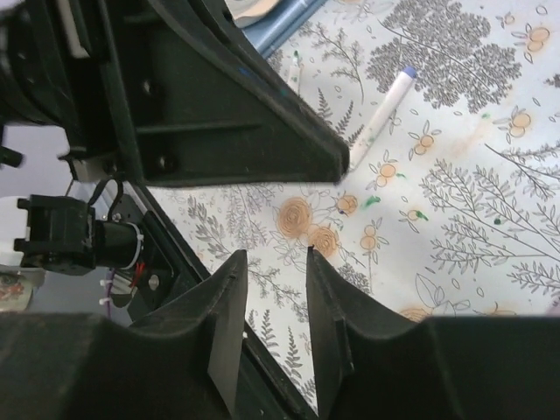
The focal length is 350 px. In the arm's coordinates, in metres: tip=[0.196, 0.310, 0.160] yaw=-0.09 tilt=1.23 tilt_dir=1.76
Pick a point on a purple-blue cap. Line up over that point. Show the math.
Purple-blue cap: at (409, 70)
Spot straight below the gripper: (398, 277)
Gap right in the image ≈ 0.026 m
Gap up in the image ≈ 0.167 m
Image right, in the arm's axes = (cos(yaw), sin(yaw)) = (cos(-0.09), sin(-0.09)) = (0.996, -0.090)
Image up, in the arm's axes = (-sin(yaw), cos(yaw)) = (0.090, 0.996)
Move = gap right · image right + gap up · image up = 0.026 · (0.996, -0.090) + 0.167 · (0.090, 0.996) = (0.041, 0.164) m
Target = tip + move = (0.196, 0.310) + (0.041, 0.164) = (0.237, 0.474) m
Distance to move = √(0.041² + 0.164²) = 0.169 m
Lined up before the move (within 0.02 m)? 0.169 ≥ 0.02, so no
